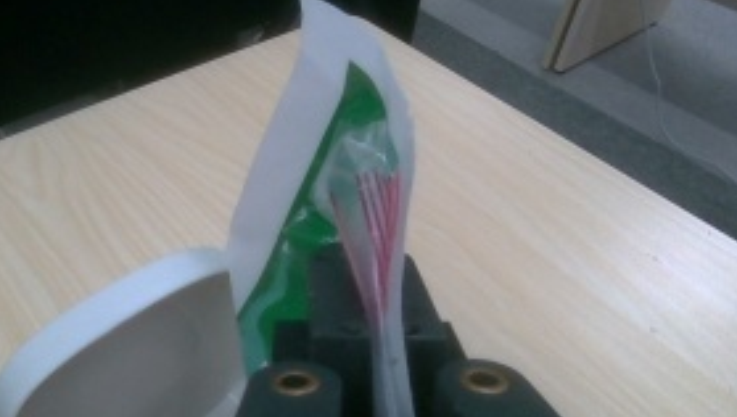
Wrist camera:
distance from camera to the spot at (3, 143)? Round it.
The spot at (3, 143) appears at a camera distance of 41 cm.
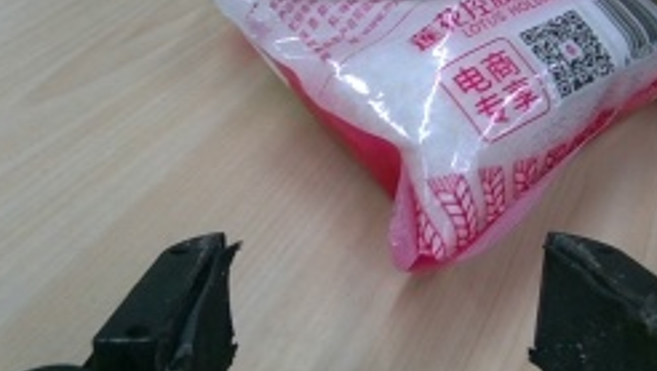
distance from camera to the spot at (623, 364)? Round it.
The spot at (623, 364) appears at a camera distance of 7 cm.
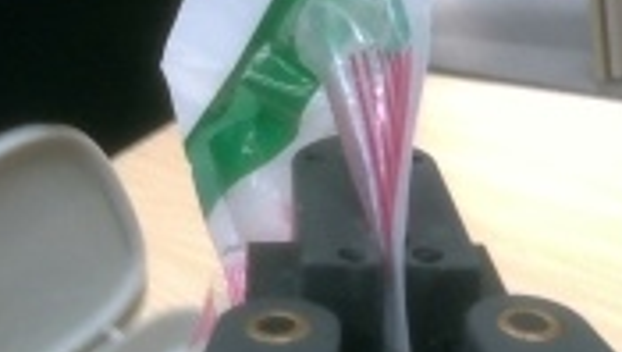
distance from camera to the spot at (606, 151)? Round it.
The spot at (606, 151) appears at a camera distance of 47 cm.
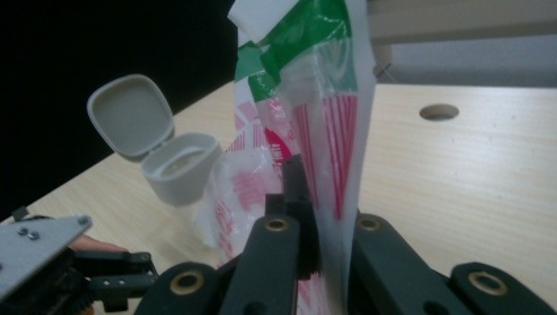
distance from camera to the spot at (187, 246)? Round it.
The spot at (187, 246) appears at a camera distance of 32 cm.
